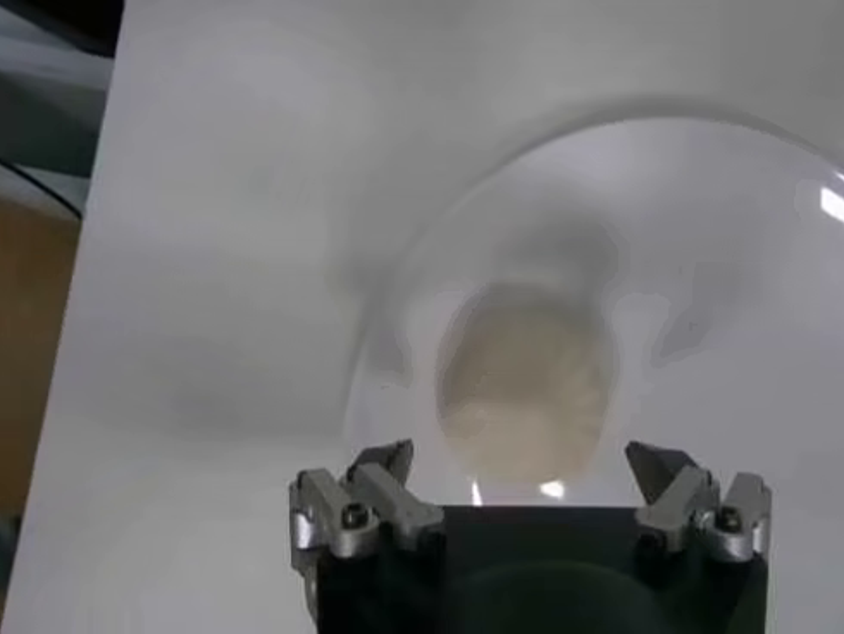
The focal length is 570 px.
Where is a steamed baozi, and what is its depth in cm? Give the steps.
Location: (526, 386)
Edges: (522, 304), (522, 483)
Apparent size = 483 − 304 = 179 px
True size ≈ 8.7 cm
Depth = focal length × true size ÷ apparent size = 570 × 8.7 ÷ 179 = 27.7 cm
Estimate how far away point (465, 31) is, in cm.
29.4
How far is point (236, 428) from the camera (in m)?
0.277
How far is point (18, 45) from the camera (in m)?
0.744
